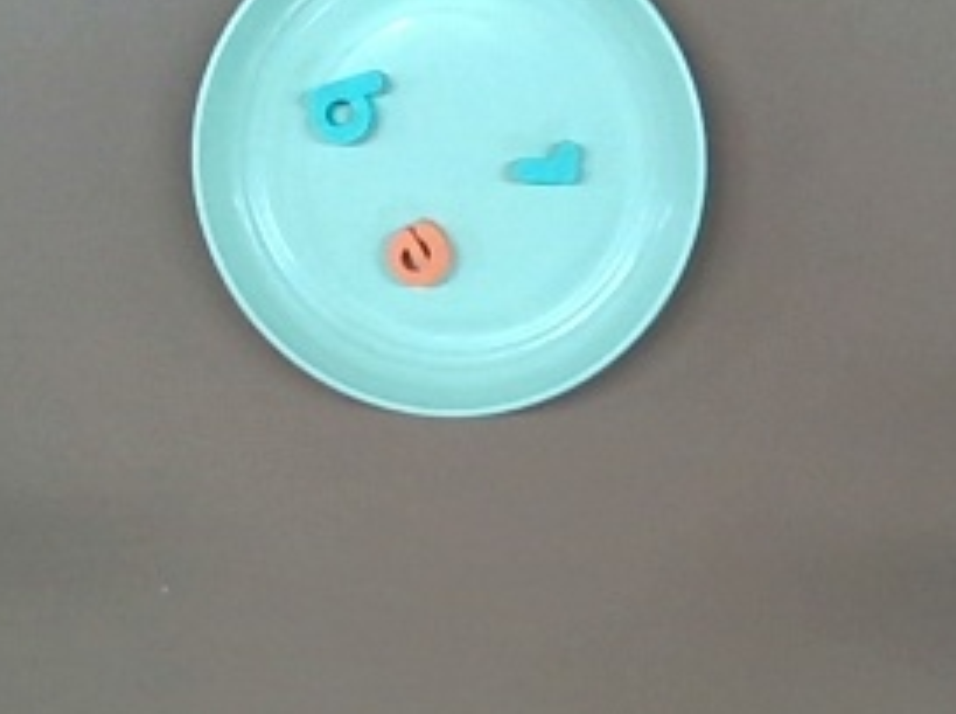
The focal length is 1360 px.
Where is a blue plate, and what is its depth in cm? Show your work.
Pixel: (527, 127)
Edges: (194, 159), (705, 159)
Apparent size = 705 − 194 = 511 px
True size ≈ 19.8 cm
Distance = focal length × true size ÷ apparent size = 1360 × 19.8 ÷ 511 = 52.7 cm
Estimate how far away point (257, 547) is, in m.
0.584
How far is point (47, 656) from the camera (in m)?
0.598
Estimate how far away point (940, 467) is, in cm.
56.3
